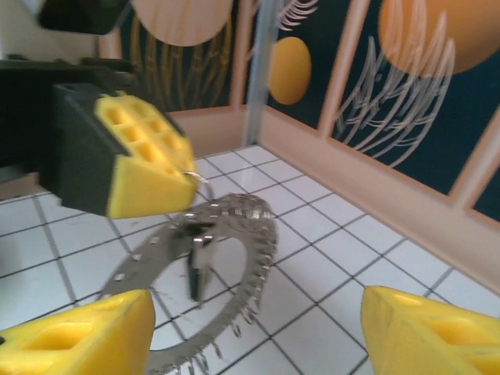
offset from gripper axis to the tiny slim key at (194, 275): Left by 0.032m; down by 0.041m
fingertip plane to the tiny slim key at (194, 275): 0.059m
